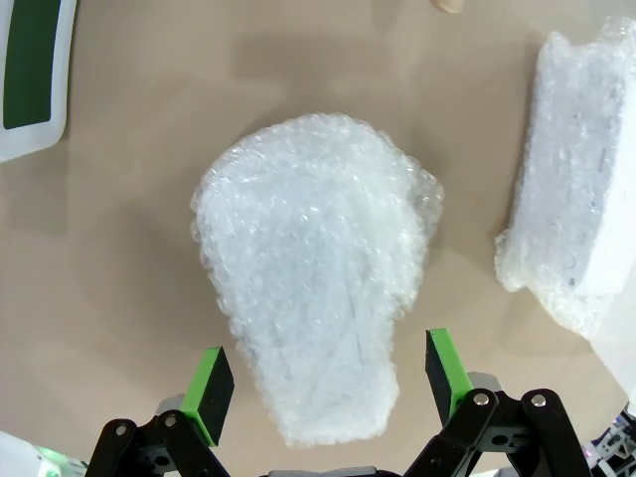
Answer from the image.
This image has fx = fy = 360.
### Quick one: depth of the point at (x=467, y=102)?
186 mm.

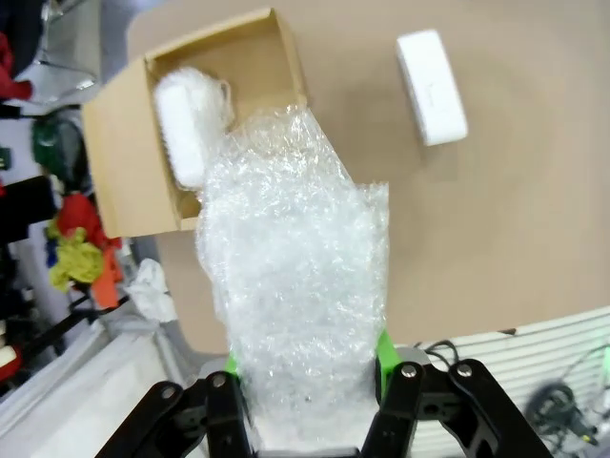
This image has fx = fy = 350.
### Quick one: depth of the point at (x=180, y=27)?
440 mm.

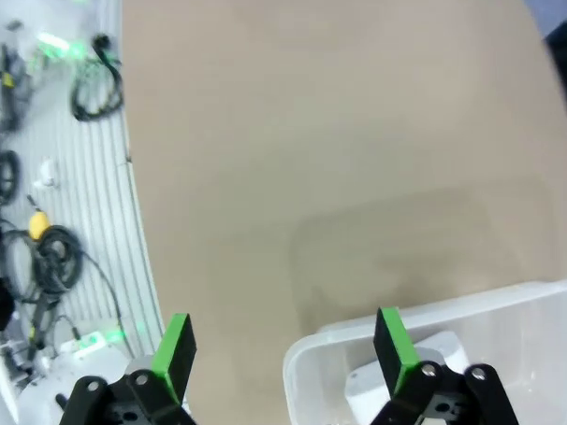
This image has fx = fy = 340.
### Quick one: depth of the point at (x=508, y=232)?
342 mm.

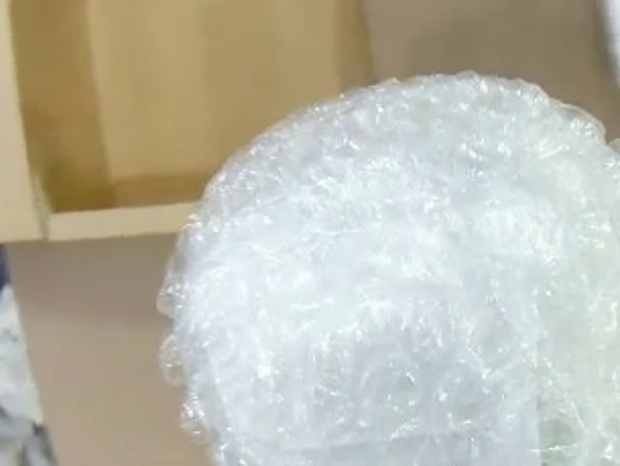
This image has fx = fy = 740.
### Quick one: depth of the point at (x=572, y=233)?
106 mm.

